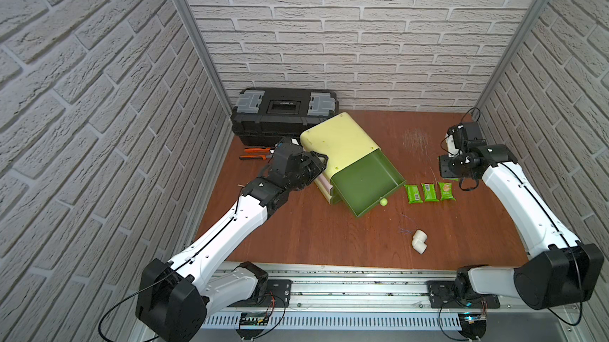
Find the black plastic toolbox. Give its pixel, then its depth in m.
(259, 117), 0.972 m
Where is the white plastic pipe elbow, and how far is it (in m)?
(419, 238), 0.836 m
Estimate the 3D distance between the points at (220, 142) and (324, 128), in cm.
58.0
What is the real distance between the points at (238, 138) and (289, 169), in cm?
57.9
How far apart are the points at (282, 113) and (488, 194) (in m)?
0.846
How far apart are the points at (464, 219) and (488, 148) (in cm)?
45.5
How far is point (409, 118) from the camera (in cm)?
123.0
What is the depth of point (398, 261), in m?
0.821
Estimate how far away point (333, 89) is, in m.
1.167
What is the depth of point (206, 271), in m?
0.425
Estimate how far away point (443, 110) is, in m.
1.262
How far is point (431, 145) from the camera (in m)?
1.116
